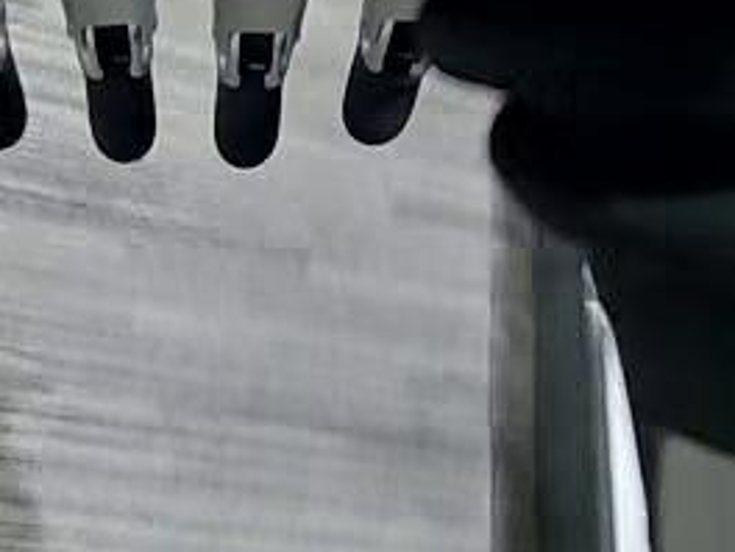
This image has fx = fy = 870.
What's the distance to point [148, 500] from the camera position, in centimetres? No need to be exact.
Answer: Looks like 56 cm.
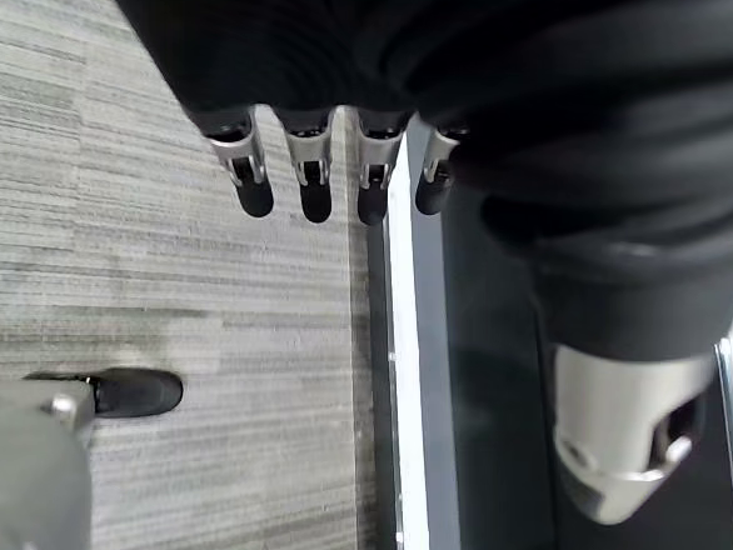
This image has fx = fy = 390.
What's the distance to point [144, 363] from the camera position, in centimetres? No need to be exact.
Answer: Looks like 53 cm.
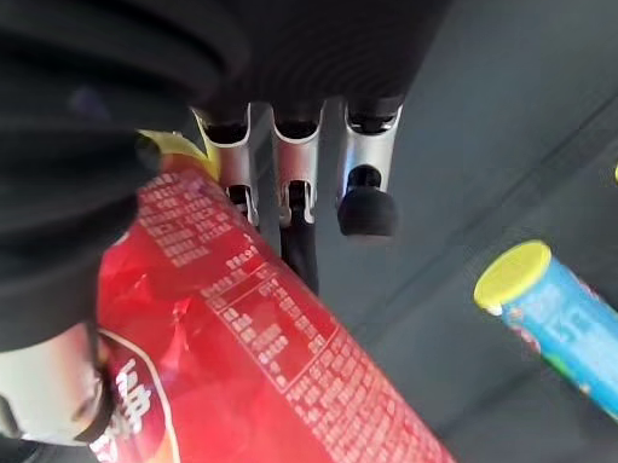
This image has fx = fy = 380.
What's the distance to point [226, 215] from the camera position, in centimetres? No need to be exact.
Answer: Looks like 11 cm.
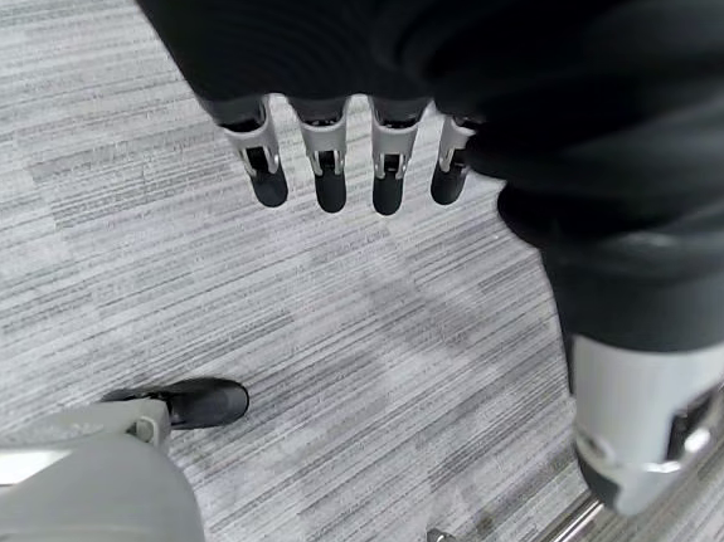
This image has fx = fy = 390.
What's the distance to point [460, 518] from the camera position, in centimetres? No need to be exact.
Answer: Looks like 63 cm.
